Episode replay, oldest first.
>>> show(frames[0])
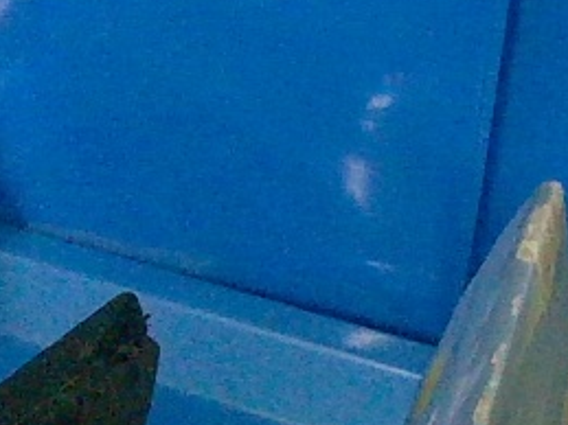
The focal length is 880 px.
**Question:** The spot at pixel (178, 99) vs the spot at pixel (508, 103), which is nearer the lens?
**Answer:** the spot at pixel (508, 103)

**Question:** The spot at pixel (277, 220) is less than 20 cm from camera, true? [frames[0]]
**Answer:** no

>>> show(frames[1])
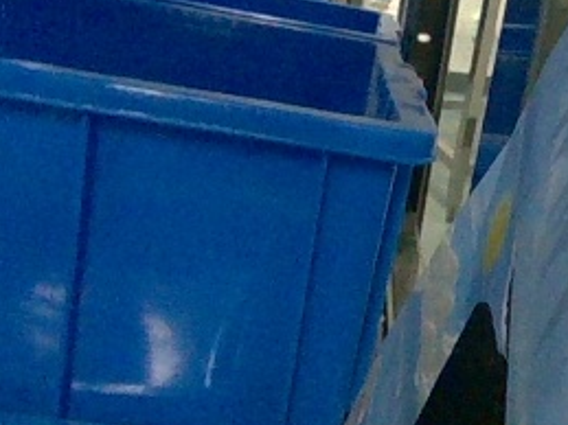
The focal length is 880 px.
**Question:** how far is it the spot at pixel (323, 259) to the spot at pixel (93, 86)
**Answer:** 12.2 cm

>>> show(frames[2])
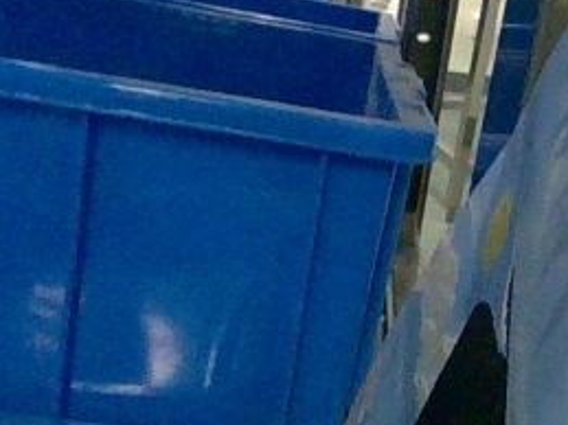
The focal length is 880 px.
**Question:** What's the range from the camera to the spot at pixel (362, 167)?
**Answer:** 38.1 cm

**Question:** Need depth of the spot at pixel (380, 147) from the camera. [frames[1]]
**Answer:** 37.0 cm

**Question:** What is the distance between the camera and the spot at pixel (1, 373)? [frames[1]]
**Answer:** 42.5 cm

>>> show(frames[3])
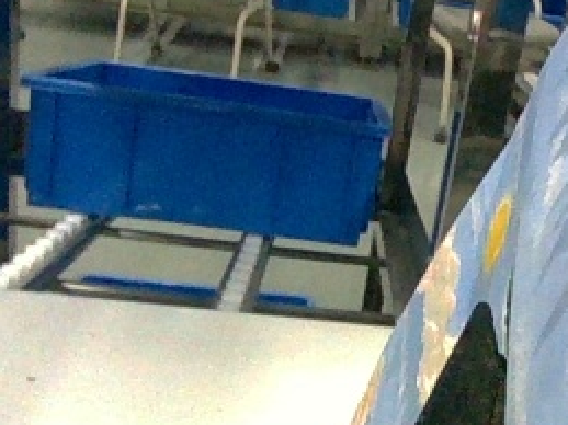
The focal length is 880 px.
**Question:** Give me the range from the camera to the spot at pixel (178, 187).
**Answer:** 121.8 cm

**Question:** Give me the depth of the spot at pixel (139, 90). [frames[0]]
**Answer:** 27.4 cm

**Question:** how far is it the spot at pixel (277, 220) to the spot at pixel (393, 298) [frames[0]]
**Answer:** 4.5 cm

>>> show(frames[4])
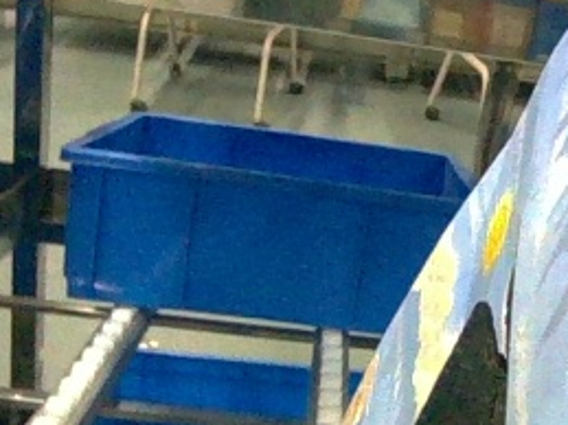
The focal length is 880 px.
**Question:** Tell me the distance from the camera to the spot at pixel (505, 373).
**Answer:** 8.4 cm

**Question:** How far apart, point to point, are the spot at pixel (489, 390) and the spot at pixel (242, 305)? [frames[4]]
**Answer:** 96.9 cm

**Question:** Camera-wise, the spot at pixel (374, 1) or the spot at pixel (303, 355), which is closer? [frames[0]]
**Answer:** the spot at pixel (374, 1)

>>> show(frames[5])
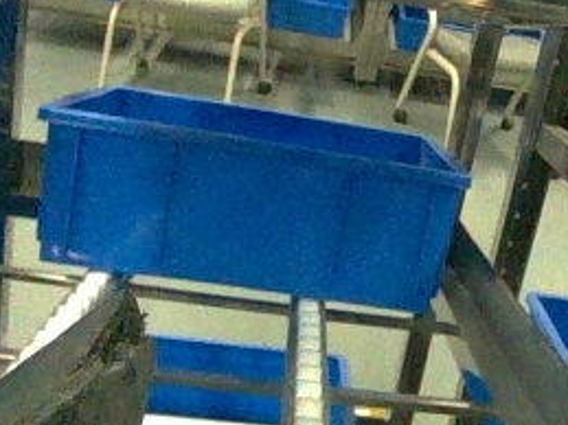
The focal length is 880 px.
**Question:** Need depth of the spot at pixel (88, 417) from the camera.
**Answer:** 9.2 cm

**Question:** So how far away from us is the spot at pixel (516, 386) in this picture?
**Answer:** 87.9 cm

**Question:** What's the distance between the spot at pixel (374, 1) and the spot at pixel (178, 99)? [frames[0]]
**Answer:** 7.5 cm

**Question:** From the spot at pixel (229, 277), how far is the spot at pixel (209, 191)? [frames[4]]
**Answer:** 10.3 cm

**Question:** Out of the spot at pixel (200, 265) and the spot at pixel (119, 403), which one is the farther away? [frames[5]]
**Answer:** the spot at pixel (200, 265)

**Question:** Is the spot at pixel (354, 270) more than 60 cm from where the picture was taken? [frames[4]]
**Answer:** yes

